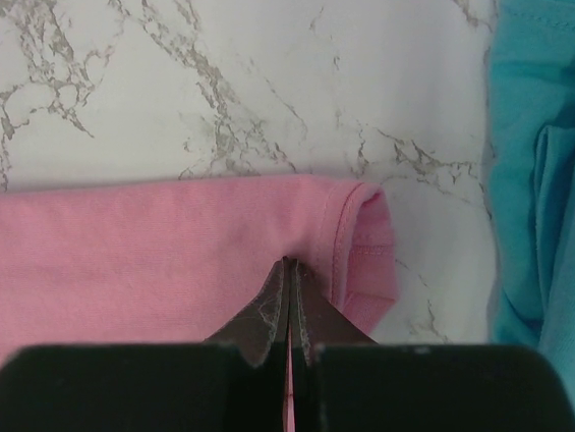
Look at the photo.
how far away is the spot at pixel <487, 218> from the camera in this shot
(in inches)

Approx. 5.6 inches

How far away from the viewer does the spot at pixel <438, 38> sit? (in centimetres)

Approx. 13.9 centimetres

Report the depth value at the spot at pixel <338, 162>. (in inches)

Approx. 5.9 inches

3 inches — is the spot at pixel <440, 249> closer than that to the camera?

Nope

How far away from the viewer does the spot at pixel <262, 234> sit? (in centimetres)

Approx. 15.1 centimetres

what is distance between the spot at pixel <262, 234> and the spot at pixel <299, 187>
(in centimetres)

Approx. 2.3 centimetres

